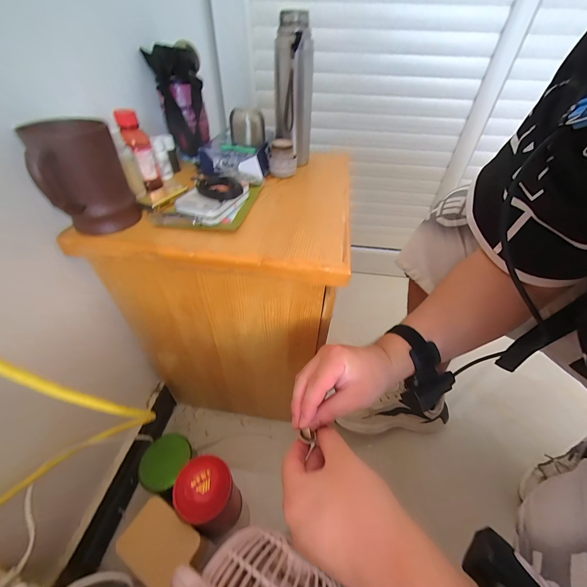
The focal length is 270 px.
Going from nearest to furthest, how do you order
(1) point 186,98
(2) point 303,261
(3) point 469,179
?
(2) point 303,261, (1) point 186,98, (3) point 469,179

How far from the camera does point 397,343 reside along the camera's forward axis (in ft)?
1.096

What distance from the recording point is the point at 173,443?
476 mm

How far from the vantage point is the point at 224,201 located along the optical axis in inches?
14.09

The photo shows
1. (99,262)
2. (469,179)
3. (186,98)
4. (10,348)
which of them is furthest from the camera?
(469,179)

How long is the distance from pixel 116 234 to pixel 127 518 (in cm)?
54.5

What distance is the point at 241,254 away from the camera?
12.47 inches

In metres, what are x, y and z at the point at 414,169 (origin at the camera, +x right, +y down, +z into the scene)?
(0.373, -0.384, 0.822)

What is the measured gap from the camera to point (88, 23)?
454mm

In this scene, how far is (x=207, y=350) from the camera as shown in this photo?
1.582 ft

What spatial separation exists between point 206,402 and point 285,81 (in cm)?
67.6

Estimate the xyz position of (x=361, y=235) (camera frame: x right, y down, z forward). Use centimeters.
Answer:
(25.0, -21.3, 98.2)

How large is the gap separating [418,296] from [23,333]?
0.723m

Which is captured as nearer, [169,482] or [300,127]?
[169,482]

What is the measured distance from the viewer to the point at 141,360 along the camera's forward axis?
22.34 inches

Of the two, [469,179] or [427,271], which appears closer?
[427,271]

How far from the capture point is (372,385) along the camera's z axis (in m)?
0.300

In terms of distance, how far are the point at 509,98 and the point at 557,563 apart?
93.0cm

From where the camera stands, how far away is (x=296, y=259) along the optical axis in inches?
12.14

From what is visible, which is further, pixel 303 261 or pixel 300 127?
pixel 300 127

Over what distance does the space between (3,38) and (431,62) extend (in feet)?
2.990

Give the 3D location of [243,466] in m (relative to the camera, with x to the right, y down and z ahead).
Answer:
(-0.109, 0.376, 0.580)
